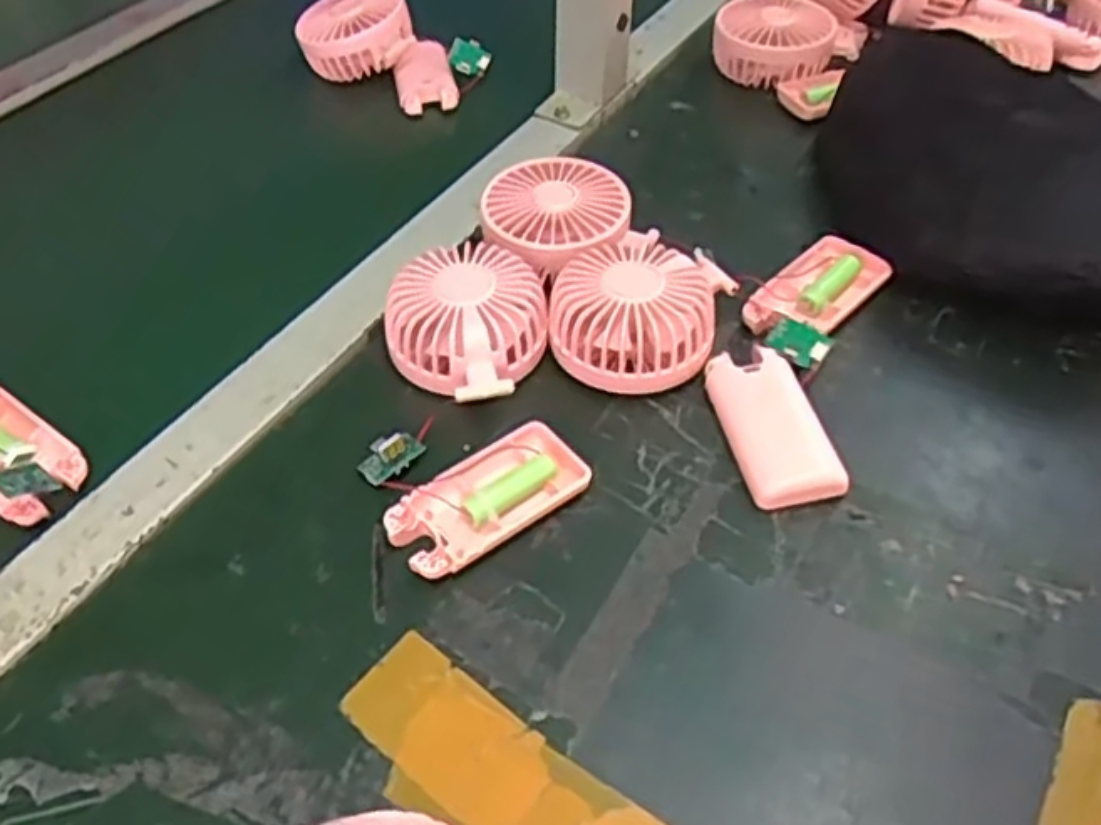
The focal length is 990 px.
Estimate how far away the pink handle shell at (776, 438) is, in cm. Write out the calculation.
Endpoints: (725, 352), (798, 507)
Actual span ≈ 8.5 cm
Span in pixels = √((798 − 725)² + (507 − 352)²) = 171 px
Depth = focal length × actual span ÷ span in pixels = 990 × 8.5 ÷ 171 = 49.2 cm
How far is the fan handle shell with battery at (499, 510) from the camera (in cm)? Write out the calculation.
Endpoints: (394, 547), (566, 443)
Actual span ≈ 9.5 cm
Span in pixels = √((566 − 394)² + (547 − 443)²) = 201 px
Depth = focal length × actual span ÷ span in pixels = 990 × 9.5 ÷ 201 = 46.8 cm
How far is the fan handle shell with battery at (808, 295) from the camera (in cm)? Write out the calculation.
Endpoints: (854, 244), (770, 347)
Actual span ≈ 7.5 cm
Span in pixels = √((854 − 770)² + (347 − 244)²) = 133 px
Depth = focal length × actual span ÷ span in pixels = 990 × 7.5 ÷ 133 = 55.8 cm
